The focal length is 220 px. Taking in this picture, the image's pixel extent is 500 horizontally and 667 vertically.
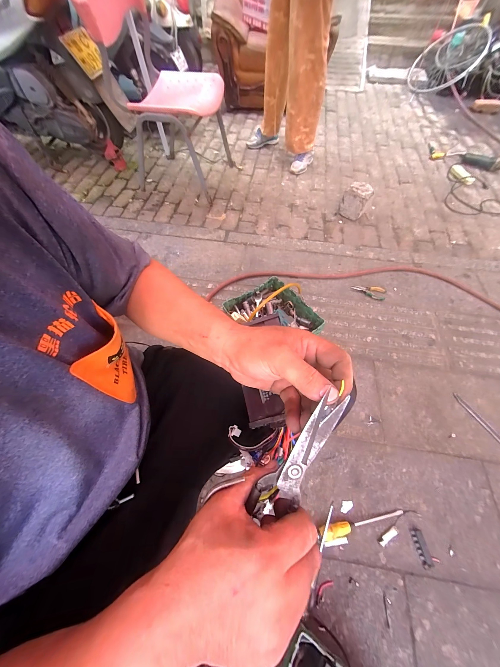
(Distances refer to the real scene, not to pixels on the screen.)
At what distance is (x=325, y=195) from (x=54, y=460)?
182.3cm

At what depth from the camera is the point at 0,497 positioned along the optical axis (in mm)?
188

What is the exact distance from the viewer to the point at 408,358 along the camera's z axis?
35.21 inches

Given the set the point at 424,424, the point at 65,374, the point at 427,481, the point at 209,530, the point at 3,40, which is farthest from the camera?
the point at 3,40

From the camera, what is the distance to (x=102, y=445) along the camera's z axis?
0.899ft

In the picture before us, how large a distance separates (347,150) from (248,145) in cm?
82.1

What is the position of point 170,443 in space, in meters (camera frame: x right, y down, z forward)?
(-0.125, 0.174, 0.349)

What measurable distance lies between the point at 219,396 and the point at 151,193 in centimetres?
159.8

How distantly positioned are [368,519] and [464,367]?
2.308 feet

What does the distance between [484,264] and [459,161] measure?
1.254 metres

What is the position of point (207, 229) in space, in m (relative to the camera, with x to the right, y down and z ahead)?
(-0.248, -0.617, 1.306)

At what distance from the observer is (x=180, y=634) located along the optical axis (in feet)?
0.526

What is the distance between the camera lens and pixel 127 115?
1304 mm

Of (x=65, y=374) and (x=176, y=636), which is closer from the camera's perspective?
(x=176, y=636)

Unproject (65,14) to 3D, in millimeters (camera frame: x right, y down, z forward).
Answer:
(-919, -1586, 1099)

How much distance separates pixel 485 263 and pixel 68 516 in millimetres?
1895

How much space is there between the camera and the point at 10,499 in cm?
19.8

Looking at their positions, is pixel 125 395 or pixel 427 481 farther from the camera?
pixel 427 481

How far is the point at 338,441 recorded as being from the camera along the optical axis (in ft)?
2.404

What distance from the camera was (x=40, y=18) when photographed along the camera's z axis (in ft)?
3.478

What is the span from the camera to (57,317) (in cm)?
20.8

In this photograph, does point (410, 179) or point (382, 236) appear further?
point (410, 179)

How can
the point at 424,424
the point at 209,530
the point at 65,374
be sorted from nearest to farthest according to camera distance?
the point at 209,530, the point at 65,374, the point at 424,424
